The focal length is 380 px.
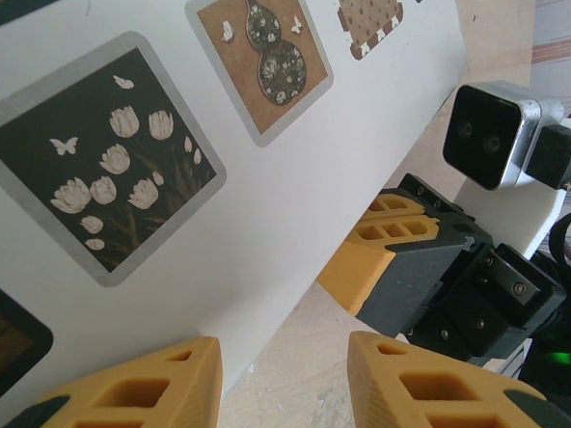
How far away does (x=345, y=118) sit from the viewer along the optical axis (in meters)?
0.124

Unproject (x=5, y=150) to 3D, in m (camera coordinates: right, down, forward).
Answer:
(-0.048, -0.011, 0.062)

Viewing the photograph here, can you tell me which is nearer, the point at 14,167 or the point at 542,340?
the point at 14,167

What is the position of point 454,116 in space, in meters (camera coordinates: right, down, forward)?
(0.084, -0.049, 0.187)

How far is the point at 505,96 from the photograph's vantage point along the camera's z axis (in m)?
0.163

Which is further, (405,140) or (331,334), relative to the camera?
(331,334)

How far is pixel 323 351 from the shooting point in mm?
265

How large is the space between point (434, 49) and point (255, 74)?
10.3cm

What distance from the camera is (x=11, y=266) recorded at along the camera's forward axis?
64mm

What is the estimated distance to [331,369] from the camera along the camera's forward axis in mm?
273

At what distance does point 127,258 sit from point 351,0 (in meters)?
0.104

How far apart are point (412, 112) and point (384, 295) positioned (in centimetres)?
7.8

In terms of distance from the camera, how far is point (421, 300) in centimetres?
17.6

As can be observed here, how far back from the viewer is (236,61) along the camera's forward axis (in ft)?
0.304

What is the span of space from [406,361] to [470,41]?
0.419 meters

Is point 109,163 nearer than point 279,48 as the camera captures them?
Yes

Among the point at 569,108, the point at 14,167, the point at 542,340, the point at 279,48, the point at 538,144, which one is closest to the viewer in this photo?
the point at 14,167

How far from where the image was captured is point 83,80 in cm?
7.0

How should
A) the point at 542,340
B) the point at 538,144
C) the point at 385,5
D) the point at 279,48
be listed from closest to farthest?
the point at 279,48 → the point at 385,5 → the point at 538,144 → the point at 542,340

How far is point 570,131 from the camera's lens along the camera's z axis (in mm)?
152

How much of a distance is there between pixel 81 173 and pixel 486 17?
486 millimetres

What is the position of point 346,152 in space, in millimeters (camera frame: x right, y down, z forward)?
(21, -21, 127)

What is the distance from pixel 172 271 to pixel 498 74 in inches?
19.82
